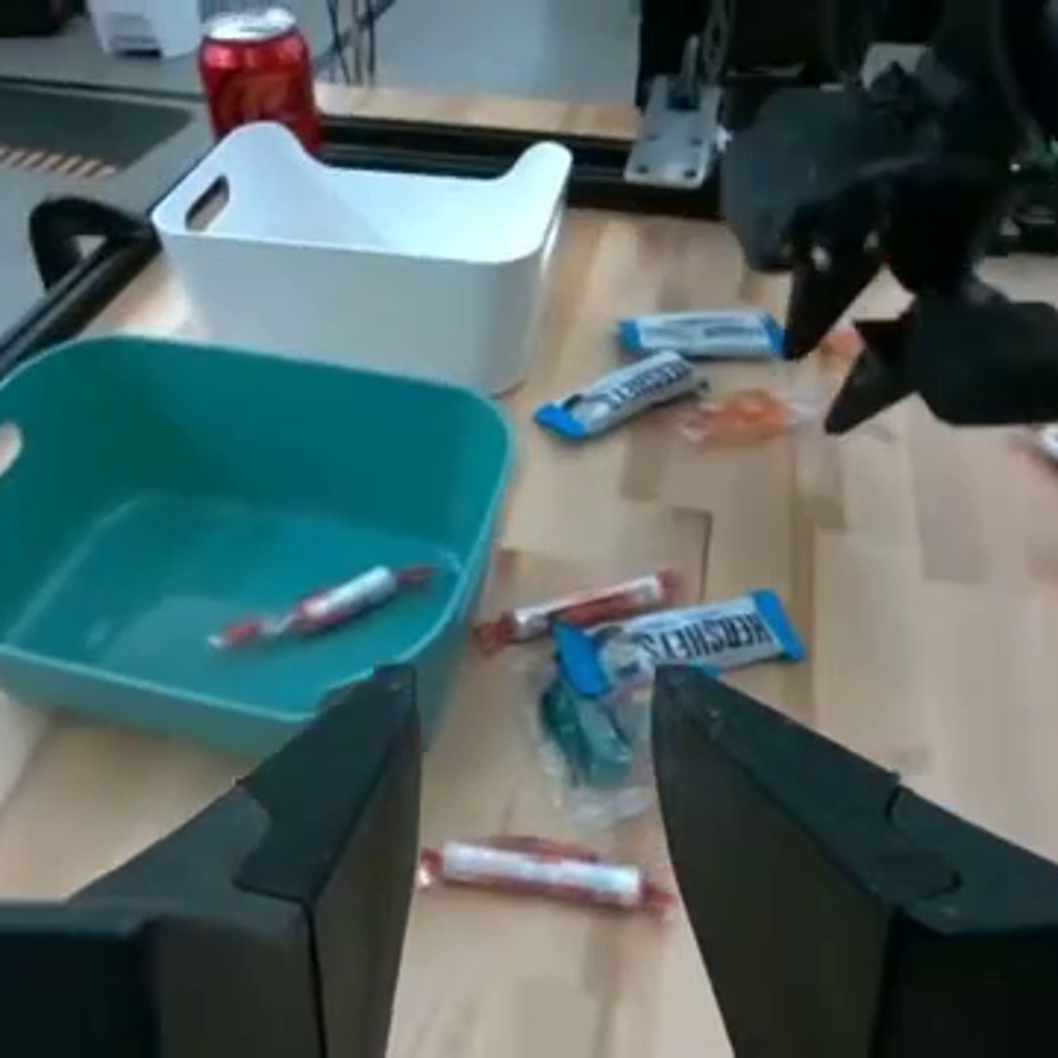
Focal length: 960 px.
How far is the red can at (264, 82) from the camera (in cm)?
55.8
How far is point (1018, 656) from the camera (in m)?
0.362
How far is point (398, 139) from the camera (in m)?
0.684
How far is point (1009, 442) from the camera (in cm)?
45.2
